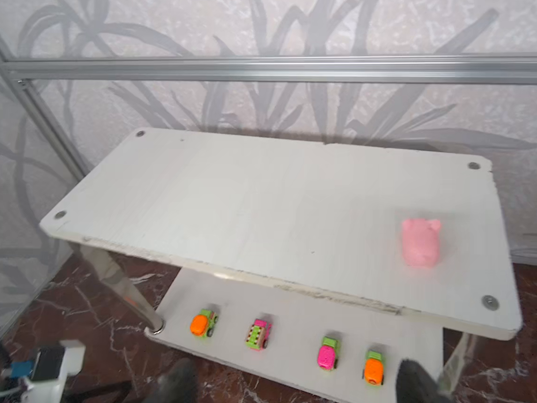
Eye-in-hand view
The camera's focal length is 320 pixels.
(1) In the sentence 'the pink pig is ___ than the top tier', which word makes the sentence false, smaller or bigger?
[a] bigger
[b] smaller
Solution: a
(2) Going sideways from the left border of the picture to the top tier, would the path cross the pink pig's horizontal position?
[a] yes
[b] no
Solution: b
(3) If the goal is to get the pink pig farther from the photo's vertical midline, should I tap its right or left side?
[a] left
[b] right
Solution: a
(4) Set down on a tray, which would leave more free space on it, the top tier or the pink pig?
[a] the top tier
[b] the pink pig
Solution: b
